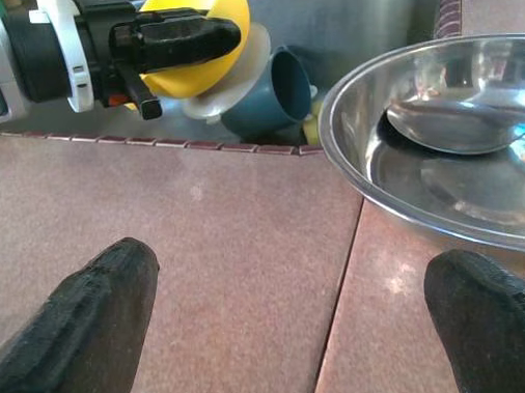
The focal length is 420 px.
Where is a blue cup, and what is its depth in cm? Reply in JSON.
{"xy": [276, 105], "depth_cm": 44.2}
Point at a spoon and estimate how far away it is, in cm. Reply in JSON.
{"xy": [454, 127], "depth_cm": 19.5}
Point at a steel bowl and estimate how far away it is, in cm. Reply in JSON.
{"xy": [519, 198], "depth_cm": 16.9}
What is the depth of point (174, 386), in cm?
13.4
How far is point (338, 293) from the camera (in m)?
0.149
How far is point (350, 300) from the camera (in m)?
0.146
